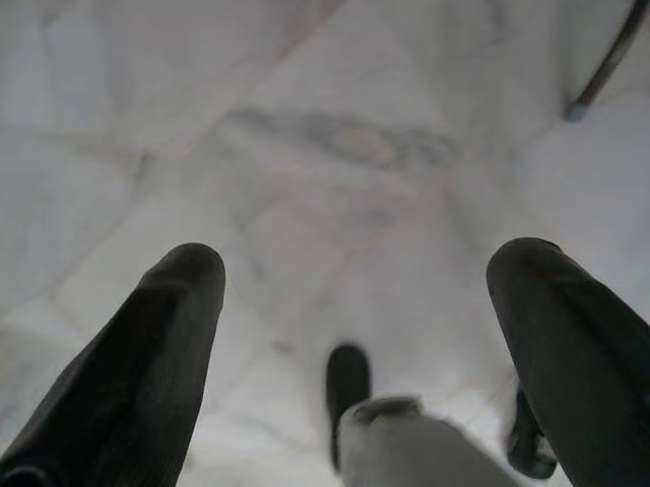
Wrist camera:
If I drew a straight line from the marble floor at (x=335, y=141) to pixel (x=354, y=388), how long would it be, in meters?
My estimate is 0.371 m.
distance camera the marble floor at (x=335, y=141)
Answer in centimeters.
Estimated at 64.0 cm.
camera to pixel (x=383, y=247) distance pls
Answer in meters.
I'd say 0.626 m.
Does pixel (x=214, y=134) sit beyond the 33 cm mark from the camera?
yes
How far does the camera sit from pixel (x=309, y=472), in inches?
23.8 in.
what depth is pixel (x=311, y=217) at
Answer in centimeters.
I'd estimate 62.9 cm.
